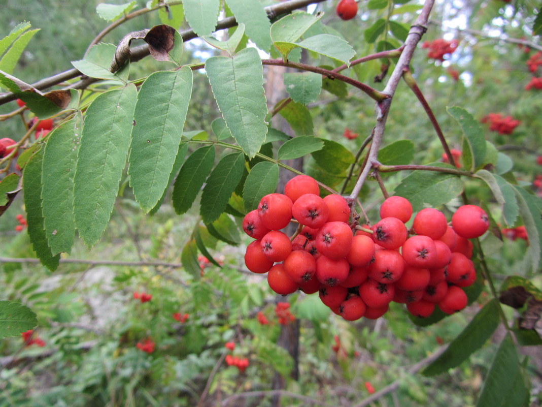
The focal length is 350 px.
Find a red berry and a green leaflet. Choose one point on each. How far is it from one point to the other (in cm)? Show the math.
Red berry: pixel (470, 221), depth ≈ 9.8 cm
Green leaflet: pixel (102, 160), depth ≈ 7.9 cm
Difference in the image plane ≈ 9.5 cm
Depth difference = 9.8 − 7.9 = 1.9 cm
Straight-line distance = √(difference in the image plane² + depth difference²) = √(9.5² + 1.9²) = 9.7 cm
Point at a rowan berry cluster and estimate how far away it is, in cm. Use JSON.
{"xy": [364, 253], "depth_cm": 8.4}
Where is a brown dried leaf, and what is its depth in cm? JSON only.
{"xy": [160, 41], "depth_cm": 9.1}
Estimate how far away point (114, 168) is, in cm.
7.8
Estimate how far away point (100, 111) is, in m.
0.084
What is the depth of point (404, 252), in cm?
8.9
